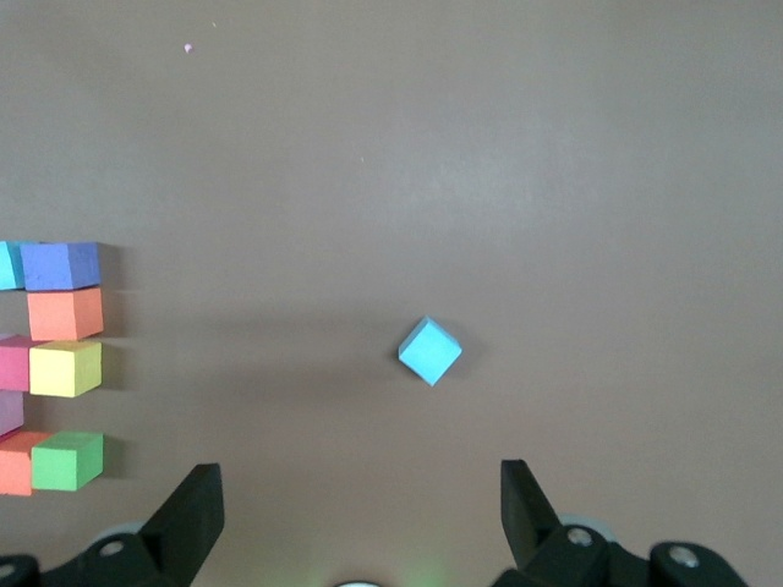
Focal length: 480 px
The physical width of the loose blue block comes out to 6.7 cm.
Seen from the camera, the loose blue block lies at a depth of 61.3 cm.
